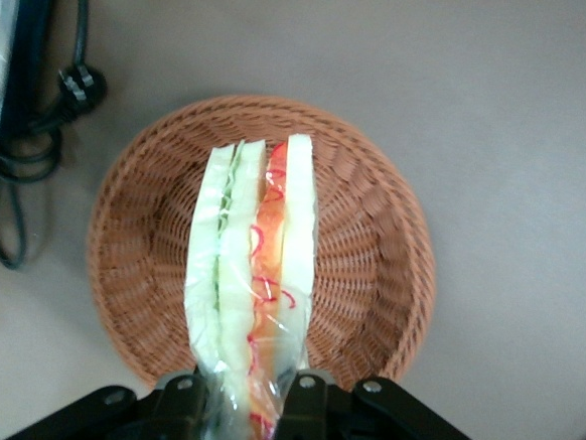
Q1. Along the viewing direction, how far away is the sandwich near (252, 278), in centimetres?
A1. Depth: 14.3cm.

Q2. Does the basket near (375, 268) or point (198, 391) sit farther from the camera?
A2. The basket near (375, 268) is further away.

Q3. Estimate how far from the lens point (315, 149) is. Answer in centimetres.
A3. About 33.1cm from the camera.

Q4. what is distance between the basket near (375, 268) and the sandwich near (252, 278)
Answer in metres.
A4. My estimate is 0.225m.

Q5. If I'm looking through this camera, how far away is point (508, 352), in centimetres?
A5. It's roughly 35.3cm from the lens.

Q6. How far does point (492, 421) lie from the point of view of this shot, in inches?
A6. Its depth is about 14.5in.

